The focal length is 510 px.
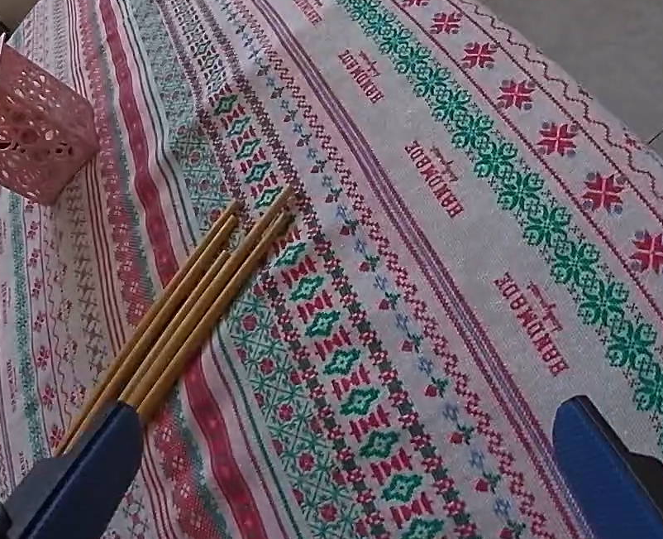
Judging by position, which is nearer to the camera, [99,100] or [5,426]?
[5,426]

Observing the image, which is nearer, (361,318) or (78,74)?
(361,318)

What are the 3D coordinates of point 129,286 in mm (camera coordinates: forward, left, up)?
(272, 114, -9)

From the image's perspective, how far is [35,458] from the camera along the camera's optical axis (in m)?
0.274

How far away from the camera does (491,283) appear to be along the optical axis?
178 millimetres

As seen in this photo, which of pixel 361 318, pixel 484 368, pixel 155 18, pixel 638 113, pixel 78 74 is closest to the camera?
pixel 484 368

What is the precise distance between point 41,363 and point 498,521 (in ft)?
0.953

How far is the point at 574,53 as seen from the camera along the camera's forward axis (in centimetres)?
51.7

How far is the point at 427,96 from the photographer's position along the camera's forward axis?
214 mm

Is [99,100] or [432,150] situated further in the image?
[99,100]

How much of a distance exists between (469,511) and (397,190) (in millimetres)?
128

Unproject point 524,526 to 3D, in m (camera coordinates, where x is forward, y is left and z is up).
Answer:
(0.145, -0.063, -0.085)

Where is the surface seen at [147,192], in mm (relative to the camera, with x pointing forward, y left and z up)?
(286, 109, 45)

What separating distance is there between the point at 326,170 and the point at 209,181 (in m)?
0.073

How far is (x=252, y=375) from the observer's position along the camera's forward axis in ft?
0.707

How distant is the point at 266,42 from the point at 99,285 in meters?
0.174

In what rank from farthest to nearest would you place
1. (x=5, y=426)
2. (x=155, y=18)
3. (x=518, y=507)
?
1. (x=155, y=18)
2. (x=5, y=426)
3. (x=518, y=507)

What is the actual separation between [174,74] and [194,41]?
2.7cm

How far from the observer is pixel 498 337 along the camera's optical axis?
0.559 ft

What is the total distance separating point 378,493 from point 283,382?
0.199 ft

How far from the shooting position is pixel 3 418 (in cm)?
30.5

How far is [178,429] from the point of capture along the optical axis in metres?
0.224

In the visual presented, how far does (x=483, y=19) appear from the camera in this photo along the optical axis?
8.44 inches
